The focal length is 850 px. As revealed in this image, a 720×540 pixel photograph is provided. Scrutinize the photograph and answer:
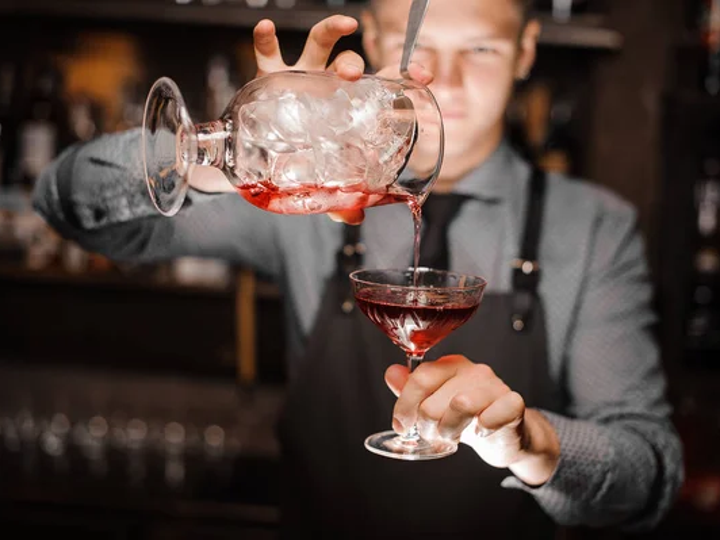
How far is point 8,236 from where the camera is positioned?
9.35ft

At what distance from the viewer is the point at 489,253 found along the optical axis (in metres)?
1.65

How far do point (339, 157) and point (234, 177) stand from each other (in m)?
0.14

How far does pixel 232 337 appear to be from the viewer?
3.03 metres

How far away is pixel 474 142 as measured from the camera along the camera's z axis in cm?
154

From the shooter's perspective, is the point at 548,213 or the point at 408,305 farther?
the point at 548,213

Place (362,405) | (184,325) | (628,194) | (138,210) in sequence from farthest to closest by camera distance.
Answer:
1. (184,325)
2. (628,194)
3. (362,405)
4. (138,210)

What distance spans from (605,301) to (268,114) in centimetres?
87

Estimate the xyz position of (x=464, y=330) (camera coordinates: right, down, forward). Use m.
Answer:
(0.19, 0.11, 1.52)

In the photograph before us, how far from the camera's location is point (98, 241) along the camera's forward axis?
145 cm

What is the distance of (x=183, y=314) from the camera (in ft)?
10.1

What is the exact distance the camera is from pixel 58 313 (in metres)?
3.16

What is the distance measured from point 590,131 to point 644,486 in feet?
4.77

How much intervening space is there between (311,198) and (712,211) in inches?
82.9

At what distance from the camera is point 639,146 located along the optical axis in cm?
253

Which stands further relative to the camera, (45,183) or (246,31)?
(246,31)

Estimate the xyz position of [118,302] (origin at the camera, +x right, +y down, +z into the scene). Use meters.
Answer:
(-0.89, 0.12, 3.12)

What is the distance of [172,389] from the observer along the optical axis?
3038 millimetres

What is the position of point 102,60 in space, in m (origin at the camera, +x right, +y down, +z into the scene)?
(-0.90, -0.73, 2.97)

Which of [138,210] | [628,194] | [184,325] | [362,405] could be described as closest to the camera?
[138,210]

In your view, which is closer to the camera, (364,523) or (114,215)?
(114,215)

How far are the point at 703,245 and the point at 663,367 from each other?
1.37 feet

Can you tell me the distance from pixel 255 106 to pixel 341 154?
113 mm
